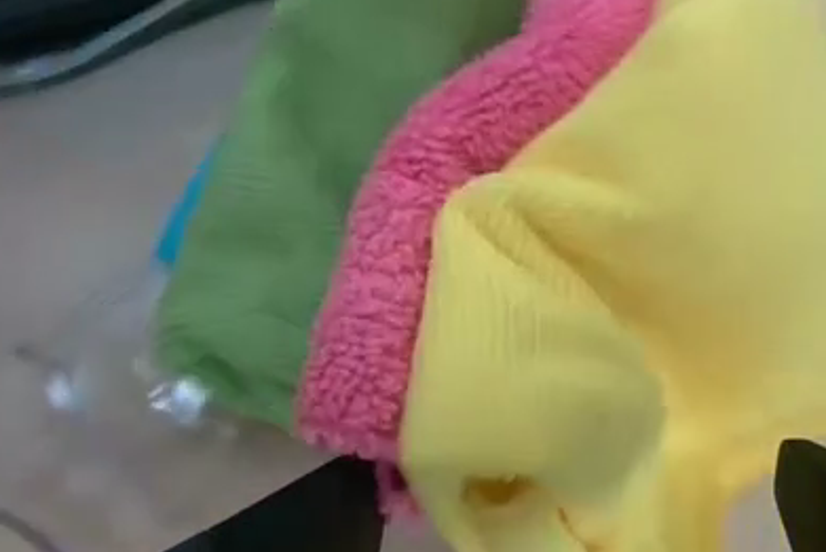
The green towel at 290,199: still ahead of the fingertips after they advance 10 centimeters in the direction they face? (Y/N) N
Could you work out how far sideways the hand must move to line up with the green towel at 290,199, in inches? About 2.3 inches to the left.
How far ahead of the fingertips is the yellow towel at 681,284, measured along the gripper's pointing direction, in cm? 1.7 centimeters from the fingertips.
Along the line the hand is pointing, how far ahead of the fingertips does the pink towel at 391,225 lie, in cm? Approx. 0.8 centimeters.
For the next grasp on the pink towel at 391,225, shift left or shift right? Going by the photo, left.
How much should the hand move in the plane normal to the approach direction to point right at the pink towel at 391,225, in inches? Aligning the claw with the pink towel at 391,225 in the tool frame takes 1.1 inches to the left and 1.5 inches up.
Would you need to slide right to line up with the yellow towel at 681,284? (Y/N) Y
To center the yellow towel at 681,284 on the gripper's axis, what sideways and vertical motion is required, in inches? Shift 0.7 inches to the right and 1.0 inches up.
